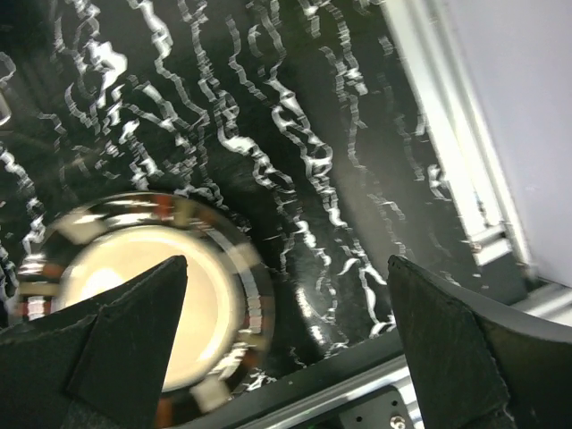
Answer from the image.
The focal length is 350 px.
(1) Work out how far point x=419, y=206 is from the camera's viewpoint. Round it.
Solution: I'd estimate 14 inches.
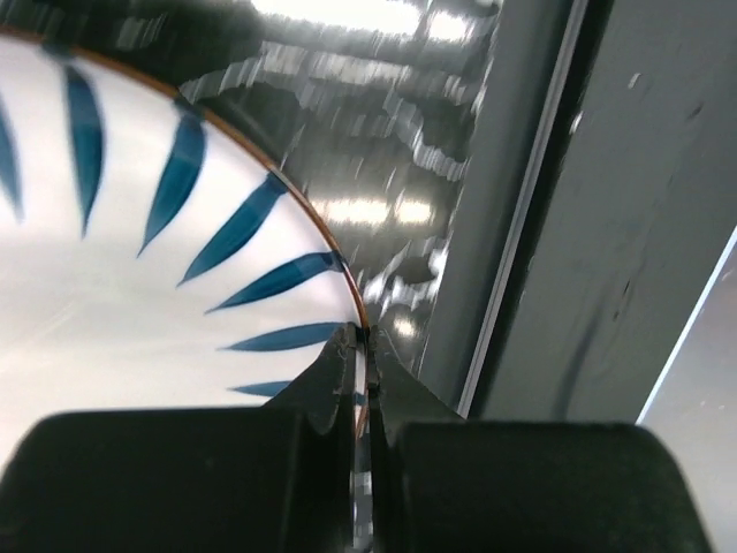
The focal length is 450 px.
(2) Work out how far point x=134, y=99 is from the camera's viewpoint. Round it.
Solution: I'd estimate 5 inches.
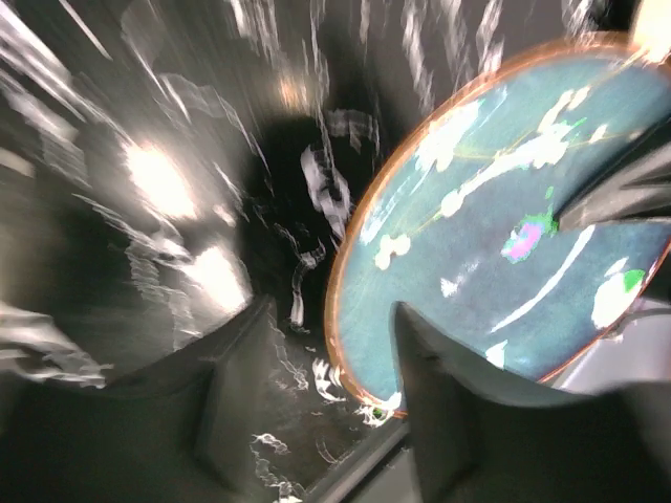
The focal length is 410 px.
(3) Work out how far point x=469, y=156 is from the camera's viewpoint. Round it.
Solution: I'd estimate 7 inches.
